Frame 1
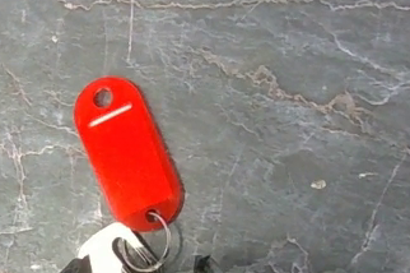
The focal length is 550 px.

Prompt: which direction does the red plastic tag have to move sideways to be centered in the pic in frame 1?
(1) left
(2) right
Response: 2

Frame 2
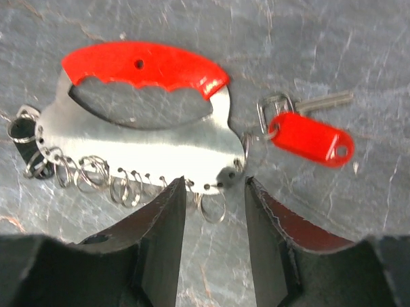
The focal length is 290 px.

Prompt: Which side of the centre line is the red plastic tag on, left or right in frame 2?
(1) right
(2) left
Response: 1

